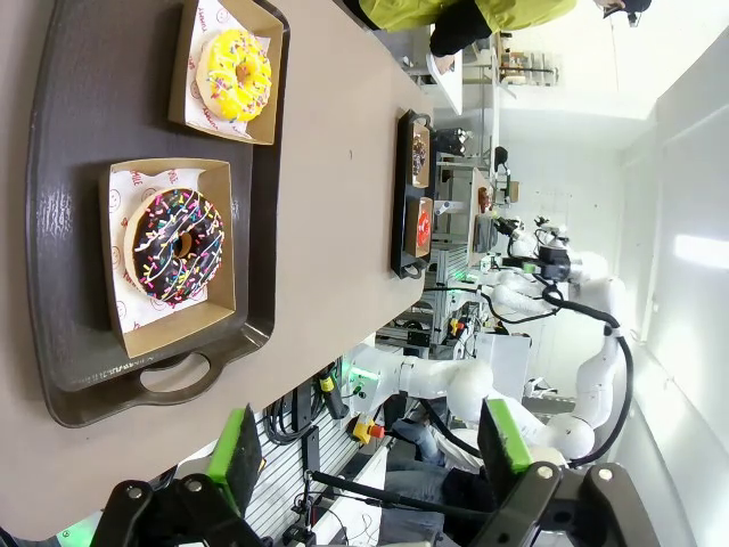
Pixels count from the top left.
What's the distance from my viewpoint to the spot at pixel column 521, row 78? In meters, please.
=> 3.85 m
What's the range from the camera to the spot at pixel column 636, row 456? In meters, please.
=> 2.97 m
distance camera the spot at pixel column 80, row 496
In meters, please.
=> 0.25 m
Which is nearer to the camera, would you say: the spot at pixel column 658, row 478 or the spot at pixel column 567, row 508?
=> The spot at pixel column 567, row 508
As seen in the photo, which lies farther from the camera: the spot at pixel column 661, row 201 or the spot at pixel column 681, row 509?
=> The spot at pixel column 661, row 201
how far is it the spot at pixel column 658, row 478 to the spot at pixel column 636, row 456
In meters, please.
=> 0.52 m
